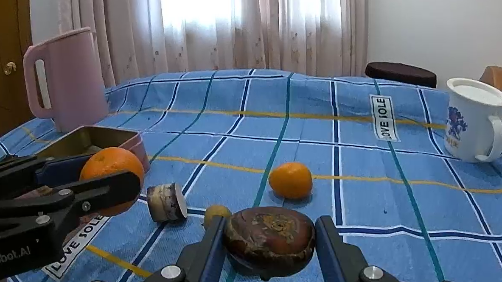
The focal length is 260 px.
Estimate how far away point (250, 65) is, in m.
1.477
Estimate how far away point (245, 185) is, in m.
0.266
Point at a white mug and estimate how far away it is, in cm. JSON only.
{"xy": [472, 126], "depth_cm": 25.8}
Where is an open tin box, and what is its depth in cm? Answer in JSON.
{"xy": [110, 137], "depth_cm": 31.8}
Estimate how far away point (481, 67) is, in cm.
158.9
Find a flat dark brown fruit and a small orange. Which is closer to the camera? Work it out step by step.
Flat dark brown fruit: at (269, 241), depth ≈ 9.9 cm
Small orange: at (291, 180), depth ≈ 23.5 cm
Comparison: 9.9 < 23.5
Closer: flat dark brown fruit
